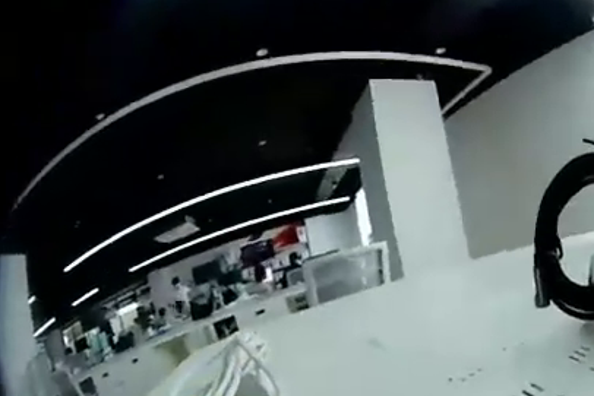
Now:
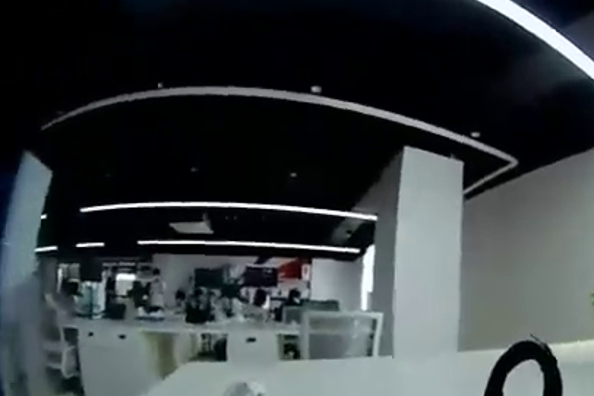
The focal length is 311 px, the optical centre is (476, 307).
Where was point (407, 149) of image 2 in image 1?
[372, 83]
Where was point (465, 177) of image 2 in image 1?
[440, 96]
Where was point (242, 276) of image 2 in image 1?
[239, 260]
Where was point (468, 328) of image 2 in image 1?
[475, 241]
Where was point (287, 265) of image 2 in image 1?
[281, 234]
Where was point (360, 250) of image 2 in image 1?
[350, 197]
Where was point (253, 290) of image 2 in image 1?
[253, 268]
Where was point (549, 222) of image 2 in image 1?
[537, 122]
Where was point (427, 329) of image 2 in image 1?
[436, 253]
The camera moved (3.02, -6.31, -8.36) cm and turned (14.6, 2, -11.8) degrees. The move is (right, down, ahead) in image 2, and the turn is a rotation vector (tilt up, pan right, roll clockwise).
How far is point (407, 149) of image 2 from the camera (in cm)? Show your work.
In image 1: (372, 83)
Lens distortion: too large to triangulate
Depth by eye ~ 284.9 cm
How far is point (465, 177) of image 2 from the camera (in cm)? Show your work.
In image 1: (440, 96)
Lens distortion: too large to triangulate
Depth by eye ~ 368.9 cm
